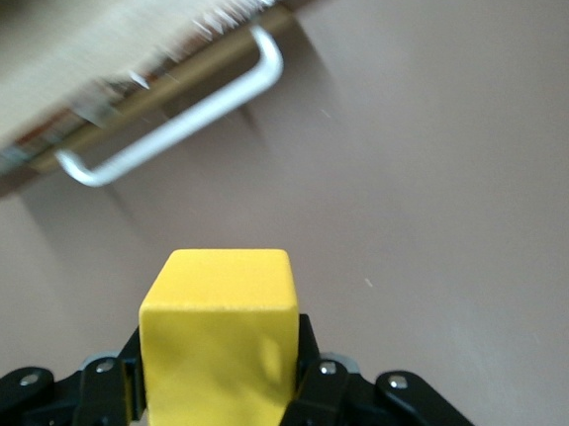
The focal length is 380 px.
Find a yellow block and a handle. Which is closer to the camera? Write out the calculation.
Yellow block: at (220, 309), depth ~ 11.7 cm
Handle: at (236, 94), depth ~ 25.6 cm
Compare the depths: 11.7 < 25.6
Answer: yellow block
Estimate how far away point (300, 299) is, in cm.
42.0
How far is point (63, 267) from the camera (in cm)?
42.8
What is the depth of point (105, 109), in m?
0.235
